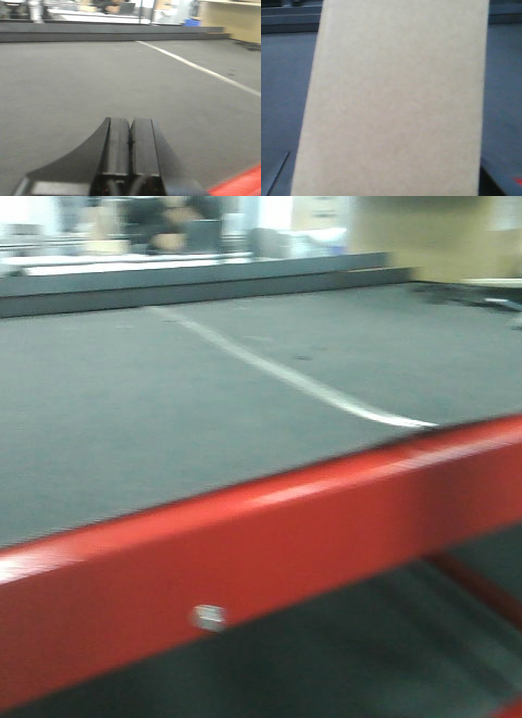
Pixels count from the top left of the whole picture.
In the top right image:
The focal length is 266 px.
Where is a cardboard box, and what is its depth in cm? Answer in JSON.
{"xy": [401, 82], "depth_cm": 8.3}
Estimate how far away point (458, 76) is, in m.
0.082
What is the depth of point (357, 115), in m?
0.082
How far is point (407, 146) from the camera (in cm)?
8.0
